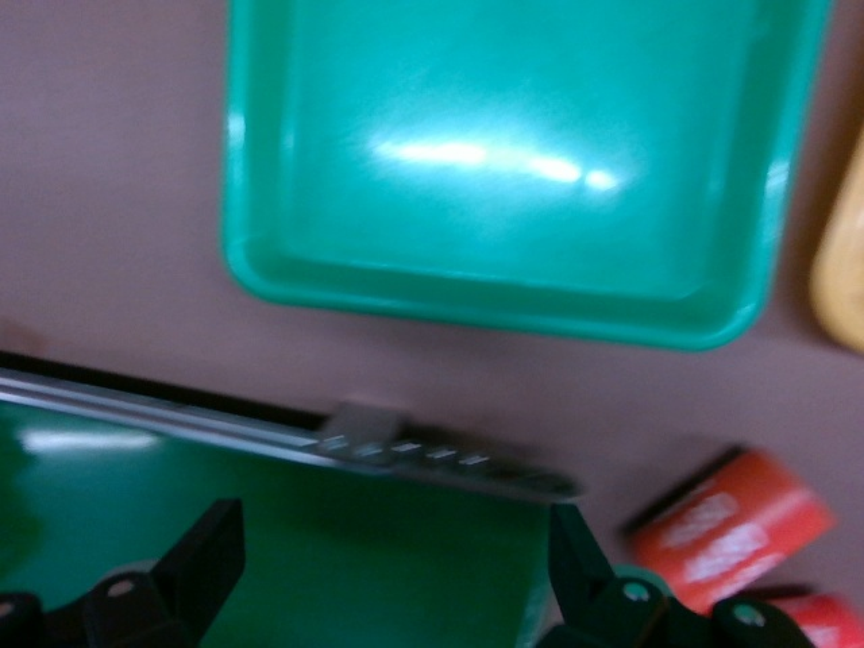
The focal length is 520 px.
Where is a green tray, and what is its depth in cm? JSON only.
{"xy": [527, 165], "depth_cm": 25.4}
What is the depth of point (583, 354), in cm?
26.8
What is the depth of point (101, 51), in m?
0.262
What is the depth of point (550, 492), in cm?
21.8
